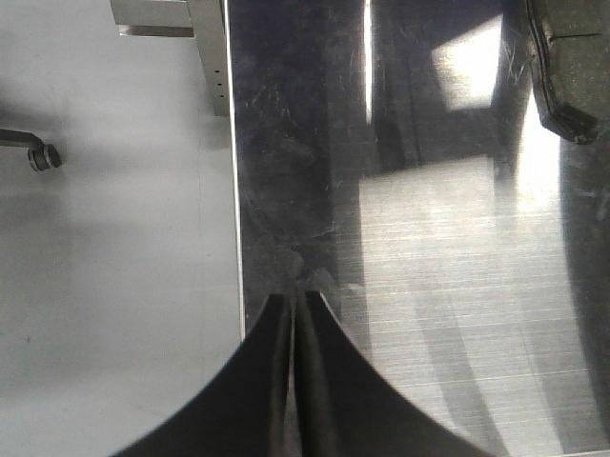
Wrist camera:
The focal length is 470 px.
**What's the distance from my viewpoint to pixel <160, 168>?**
1024 mm

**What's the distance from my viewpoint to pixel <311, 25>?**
269 mm

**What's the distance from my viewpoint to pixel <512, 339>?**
241 mm

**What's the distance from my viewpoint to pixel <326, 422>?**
65 mm

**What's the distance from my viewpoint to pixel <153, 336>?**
949 mm

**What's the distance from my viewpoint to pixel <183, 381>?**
933 mm

